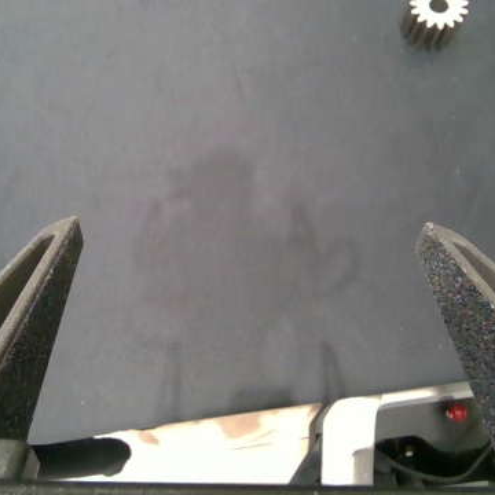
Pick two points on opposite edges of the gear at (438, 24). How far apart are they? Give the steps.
Real size ~ 4.1 cm
Endpoints: (402, 24), (459, 24)
Size in the image = 459 - 402 = 57 px
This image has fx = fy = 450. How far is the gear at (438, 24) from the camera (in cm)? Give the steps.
Depth = focal length * real size / size in the image = 450 * 4.1 / 57 = 32.4 cm
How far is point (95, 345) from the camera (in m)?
0.319
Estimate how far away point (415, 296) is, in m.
0.311
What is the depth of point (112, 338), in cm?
31.9
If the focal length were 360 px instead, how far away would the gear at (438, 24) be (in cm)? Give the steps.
Depth = focal length * real size / size in the image = 360 * 4.1 / 57 = 25.9 cm
